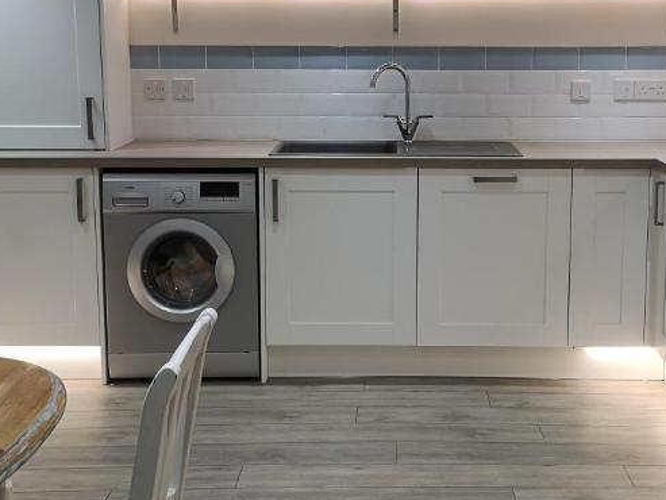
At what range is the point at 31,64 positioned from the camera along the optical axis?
4443 mm

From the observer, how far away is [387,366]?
453 centimetres

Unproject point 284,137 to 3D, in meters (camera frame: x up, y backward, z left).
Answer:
(0.51, -4.82, 0.22)

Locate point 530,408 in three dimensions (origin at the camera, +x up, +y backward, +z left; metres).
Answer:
(-0.61, -4.15, -0.76)

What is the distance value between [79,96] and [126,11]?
53 centimetres

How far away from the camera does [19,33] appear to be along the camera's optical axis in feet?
14.5

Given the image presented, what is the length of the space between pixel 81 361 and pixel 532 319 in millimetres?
1876

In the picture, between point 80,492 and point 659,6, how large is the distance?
122 inches

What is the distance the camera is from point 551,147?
178 inches

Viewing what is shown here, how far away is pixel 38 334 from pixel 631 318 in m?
2.41

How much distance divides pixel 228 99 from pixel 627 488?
2450 mm

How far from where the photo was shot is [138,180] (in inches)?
170

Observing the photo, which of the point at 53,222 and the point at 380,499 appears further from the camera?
the point at 53,222

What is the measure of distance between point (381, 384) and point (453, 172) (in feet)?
3.04

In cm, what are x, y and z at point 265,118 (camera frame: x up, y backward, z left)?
(59, -482, 30)

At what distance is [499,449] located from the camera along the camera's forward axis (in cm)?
376

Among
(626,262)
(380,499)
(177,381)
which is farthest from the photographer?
(626,262)

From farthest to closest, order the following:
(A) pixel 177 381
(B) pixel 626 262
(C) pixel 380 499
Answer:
(B) pixel 626 262 > (C) pixel 380 499 > (A) pixel 177 381

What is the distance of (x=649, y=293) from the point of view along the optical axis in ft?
14.0

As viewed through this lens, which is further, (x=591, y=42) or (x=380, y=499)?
(x=591, y=42)

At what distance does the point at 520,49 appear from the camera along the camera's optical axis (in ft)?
15.4

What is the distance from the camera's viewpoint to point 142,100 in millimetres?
4846

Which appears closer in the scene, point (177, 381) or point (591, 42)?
point (177, 381)
